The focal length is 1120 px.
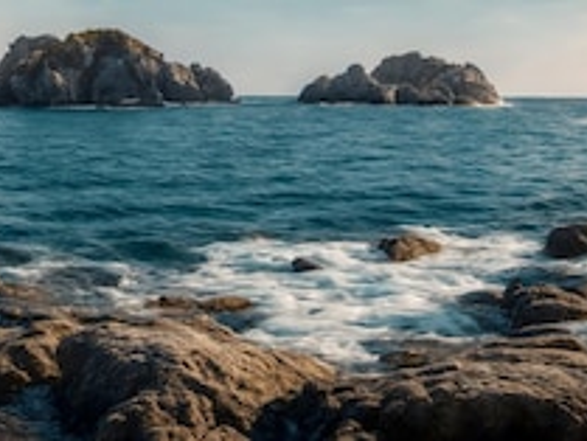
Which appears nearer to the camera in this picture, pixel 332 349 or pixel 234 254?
pixel 332 349

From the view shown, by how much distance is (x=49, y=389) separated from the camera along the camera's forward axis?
16.4 m

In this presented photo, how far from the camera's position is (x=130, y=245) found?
32381 millimetres

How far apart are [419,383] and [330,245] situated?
18360 millimetres

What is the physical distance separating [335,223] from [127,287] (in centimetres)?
1259

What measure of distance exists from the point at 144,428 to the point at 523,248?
21023 millimetres

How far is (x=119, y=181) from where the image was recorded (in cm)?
5207

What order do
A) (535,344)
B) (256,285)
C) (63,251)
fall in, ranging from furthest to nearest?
(63,251) > (256,285) > (535,344)

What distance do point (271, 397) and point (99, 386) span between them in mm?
2314

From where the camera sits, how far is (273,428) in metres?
14.4

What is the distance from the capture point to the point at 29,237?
3373 centimetres

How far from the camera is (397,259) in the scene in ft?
97.3

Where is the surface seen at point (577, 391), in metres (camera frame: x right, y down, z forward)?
(3.49, 2.12, 13.99)

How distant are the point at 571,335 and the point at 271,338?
548 centimetres

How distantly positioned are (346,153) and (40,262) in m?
45.0

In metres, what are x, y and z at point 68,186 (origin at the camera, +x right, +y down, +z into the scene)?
(-9.99, -1.50, 49.09)

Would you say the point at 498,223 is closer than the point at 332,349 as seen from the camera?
No

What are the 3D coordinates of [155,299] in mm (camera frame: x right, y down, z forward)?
(-3127, 1781, 25132)

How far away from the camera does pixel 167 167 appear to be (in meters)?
60.5

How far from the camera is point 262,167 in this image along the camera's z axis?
60.8 metres

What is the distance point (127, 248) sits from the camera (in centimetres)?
3191

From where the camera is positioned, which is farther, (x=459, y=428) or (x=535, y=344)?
(x=535, y=344)

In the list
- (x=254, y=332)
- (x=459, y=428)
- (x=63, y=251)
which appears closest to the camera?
(x=459, y=428)
